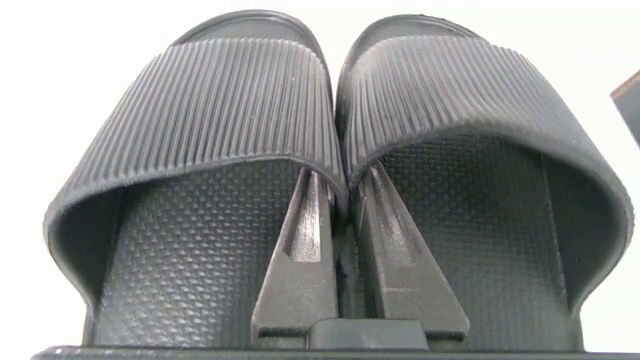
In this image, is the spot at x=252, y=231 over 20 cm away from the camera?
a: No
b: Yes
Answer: a
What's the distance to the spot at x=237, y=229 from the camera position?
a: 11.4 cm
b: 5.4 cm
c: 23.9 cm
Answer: a
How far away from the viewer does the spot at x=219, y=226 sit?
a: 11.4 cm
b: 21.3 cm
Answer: a
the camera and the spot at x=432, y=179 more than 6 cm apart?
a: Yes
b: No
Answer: a
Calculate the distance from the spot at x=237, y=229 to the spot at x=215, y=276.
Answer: 1.7 cm
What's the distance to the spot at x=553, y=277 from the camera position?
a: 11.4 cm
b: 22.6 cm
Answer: a
